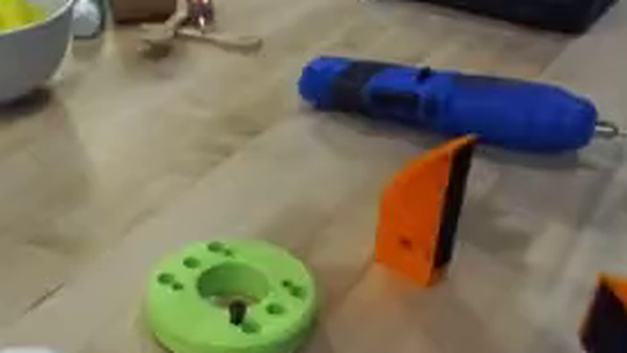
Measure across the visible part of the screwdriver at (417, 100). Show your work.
Actual size ~ 22.5 cm
Opposite edges: (302, 85), (623, 129)
Apparent size = sqrt((623 - 302)**2 + (129 - 85)**2) = 324 px
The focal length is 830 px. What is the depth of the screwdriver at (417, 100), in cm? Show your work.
Depth = focal length * actual size / apparent size = 830 * 22.5 / 324 = 57.6 cm
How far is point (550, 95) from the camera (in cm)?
55.3
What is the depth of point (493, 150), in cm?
58.1
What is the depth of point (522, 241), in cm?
49.5
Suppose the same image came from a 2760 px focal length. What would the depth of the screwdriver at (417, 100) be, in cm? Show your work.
Depth = focal length * actual size / apparent size = 2760 * 22.5 / 324 = 191.7 cm
